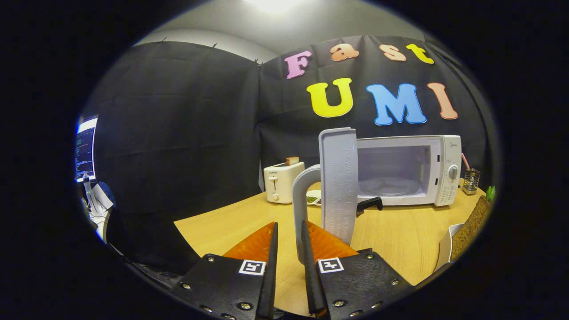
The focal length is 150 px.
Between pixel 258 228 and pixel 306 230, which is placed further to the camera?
pixel 258 228

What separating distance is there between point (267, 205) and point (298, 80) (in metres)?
1.000

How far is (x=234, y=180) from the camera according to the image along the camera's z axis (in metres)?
0.963

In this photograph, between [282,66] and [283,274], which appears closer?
[283,274]

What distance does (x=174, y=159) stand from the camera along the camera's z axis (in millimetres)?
637

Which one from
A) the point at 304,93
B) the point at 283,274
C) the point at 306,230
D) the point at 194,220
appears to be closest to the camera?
the point at 306,230

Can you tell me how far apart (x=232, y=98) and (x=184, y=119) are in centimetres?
41.1

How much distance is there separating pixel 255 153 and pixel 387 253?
1073 millimetres

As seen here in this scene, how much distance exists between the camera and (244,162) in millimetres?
1029

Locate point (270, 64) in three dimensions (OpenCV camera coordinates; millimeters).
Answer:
(-170, -1073, 1026)

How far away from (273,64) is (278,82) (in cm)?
26.9

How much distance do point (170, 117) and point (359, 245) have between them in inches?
40.78

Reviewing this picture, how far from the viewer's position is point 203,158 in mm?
787

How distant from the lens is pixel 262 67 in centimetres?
107.2

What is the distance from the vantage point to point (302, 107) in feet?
3.060

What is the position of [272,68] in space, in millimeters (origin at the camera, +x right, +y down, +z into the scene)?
(-141, -995, 1019)

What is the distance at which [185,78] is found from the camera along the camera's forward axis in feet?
1.927

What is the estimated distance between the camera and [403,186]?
1.347 feet

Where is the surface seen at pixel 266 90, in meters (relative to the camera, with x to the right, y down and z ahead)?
(-0.186, -0.737, 1.069)

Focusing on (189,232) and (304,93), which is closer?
(189,232)

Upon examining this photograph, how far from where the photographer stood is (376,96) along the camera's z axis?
643 mm

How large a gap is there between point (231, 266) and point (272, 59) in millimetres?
1535

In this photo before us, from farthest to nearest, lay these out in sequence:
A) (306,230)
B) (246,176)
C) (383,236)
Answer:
(246,176) → (383,236) → (306,230)
